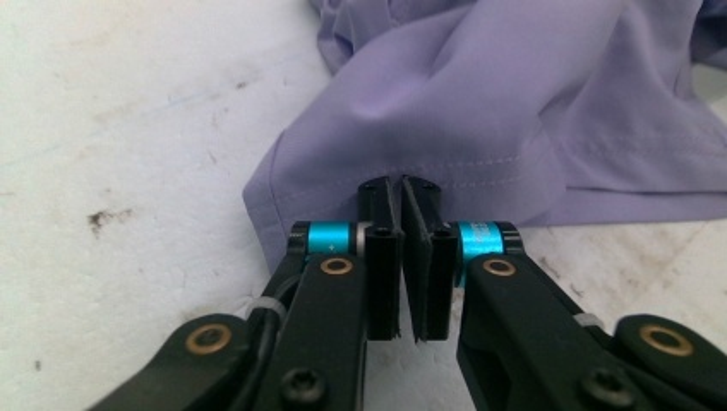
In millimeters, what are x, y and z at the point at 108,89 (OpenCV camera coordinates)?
(-107, -48, 154)

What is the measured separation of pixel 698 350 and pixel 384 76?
0.088 metres

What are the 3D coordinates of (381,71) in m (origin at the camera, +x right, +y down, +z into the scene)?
(0.005, -0.038, 0.105)

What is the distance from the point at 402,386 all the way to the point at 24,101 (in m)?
0.179

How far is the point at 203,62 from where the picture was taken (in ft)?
0.547

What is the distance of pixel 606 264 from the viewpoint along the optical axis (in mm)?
121

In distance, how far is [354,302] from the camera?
0.202 feet

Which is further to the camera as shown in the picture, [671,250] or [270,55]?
[270,55]

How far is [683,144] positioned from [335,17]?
145 millimetres

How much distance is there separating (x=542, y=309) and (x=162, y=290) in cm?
10.2

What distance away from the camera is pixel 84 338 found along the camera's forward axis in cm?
10.1

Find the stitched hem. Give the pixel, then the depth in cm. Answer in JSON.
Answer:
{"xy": [480, 166], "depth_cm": 9.6}

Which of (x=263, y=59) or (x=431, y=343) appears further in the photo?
(x=263, y=59)

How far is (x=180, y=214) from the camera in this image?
124 millimetres

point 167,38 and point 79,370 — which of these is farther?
point 167,38

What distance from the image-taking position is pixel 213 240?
11.9 centimetres

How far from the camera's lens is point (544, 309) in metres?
0.061

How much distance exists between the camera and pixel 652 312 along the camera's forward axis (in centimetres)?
11.3
